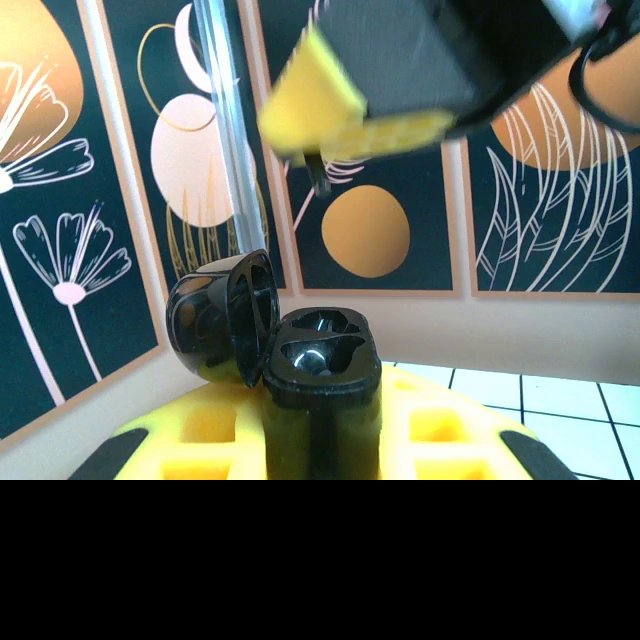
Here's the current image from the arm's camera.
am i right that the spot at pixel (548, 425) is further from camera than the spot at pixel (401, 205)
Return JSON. {"estimate": false}
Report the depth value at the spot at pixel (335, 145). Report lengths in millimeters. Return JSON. {"estimate_mm": 142}
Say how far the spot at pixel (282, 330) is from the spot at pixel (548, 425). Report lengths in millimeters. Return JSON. {"estimate_mm": 560}
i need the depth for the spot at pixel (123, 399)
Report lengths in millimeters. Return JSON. {"estimate_mm": 586}
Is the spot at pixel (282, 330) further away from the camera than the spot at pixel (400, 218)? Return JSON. {"estimate": false}
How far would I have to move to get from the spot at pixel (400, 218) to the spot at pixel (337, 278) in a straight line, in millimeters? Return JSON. {"estimate_mm": 183}
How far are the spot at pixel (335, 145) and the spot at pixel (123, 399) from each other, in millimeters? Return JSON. {"estimate_mm": 599}
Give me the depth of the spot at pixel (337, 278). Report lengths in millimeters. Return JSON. {"estimate_mm": 810}
